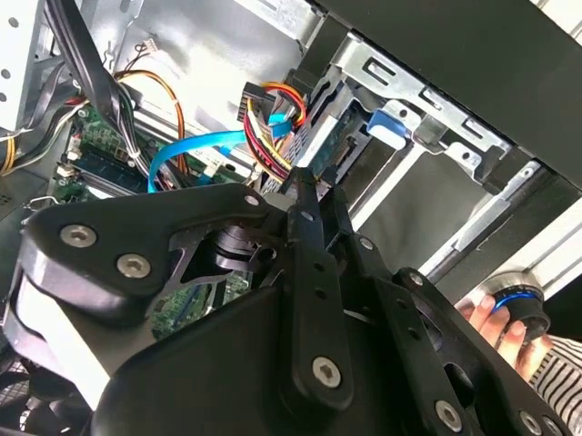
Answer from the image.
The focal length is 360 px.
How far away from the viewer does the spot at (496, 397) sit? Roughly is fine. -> 8 cm
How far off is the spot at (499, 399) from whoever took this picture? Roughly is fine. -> 8 cm
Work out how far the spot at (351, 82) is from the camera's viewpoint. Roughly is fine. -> 17 cm
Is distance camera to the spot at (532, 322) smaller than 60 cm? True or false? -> True
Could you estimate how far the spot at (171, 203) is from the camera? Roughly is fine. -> 9 cm
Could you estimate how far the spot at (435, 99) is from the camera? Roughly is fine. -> 13 cm
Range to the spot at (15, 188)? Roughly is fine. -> 31 cm
